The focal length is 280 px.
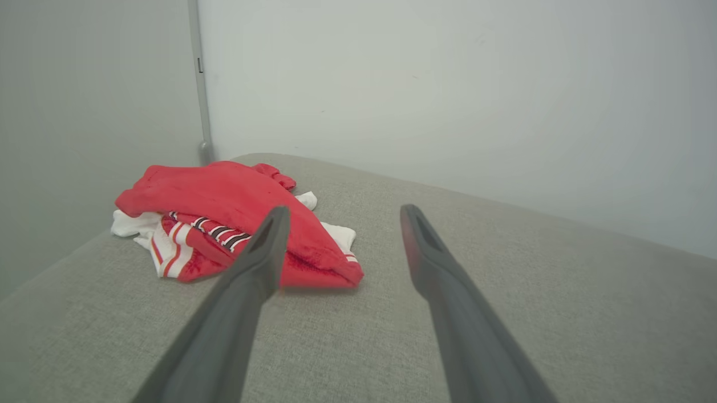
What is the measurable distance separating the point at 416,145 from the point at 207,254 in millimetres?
539

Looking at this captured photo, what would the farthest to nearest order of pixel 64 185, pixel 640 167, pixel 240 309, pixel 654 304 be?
1. pixel 640 167
2. pixel 64 185
3. pixel 654 304
4. pixel 240 309

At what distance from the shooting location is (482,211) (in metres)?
0.429

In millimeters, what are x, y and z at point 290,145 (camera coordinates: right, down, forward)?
(-187, -154, 763)

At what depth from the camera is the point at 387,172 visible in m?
0.724

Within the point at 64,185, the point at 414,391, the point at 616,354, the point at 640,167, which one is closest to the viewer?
the point at 414,391

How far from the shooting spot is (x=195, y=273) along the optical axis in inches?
9.81

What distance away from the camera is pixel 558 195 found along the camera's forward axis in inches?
25.46

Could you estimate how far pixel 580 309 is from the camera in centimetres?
27.7

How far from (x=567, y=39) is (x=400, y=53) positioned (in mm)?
323

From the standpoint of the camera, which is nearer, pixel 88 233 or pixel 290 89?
pixel 88 233

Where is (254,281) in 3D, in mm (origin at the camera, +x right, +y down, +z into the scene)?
(-29, 22, 77)

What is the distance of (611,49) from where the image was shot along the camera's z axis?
50.1 centimetres

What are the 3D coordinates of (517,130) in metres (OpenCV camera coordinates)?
(0.348, -0.157, 0.604)

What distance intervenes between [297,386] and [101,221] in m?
0.615

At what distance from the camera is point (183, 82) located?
2.191ft

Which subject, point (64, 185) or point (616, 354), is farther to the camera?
point (64, 185)

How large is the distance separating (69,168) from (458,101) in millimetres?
768

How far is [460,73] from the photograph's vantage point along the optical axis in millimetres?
582

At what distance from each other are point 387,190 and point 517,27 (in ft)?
1.380

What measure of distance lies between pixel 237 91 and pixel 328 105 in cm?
26.0

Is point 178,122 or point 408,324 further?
point 178,122

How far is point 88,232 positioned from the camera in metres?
0.531
